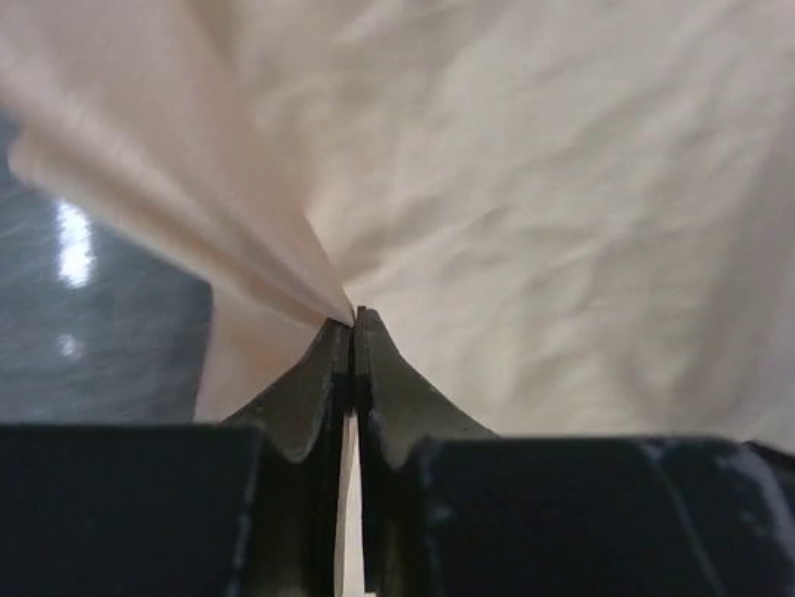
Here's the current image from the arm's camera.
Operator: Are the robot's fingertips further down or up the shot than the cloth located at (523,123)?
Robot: In the shot, the robot's fingertips appear further down.
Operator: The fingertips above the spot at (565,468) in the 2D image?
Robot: Yes.
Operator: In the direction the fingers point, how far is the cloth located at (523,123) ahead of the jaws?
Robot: 93 millimeters more.
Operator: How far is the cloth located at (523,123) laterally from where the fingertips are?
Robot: Probably 63 millimeters to the right.
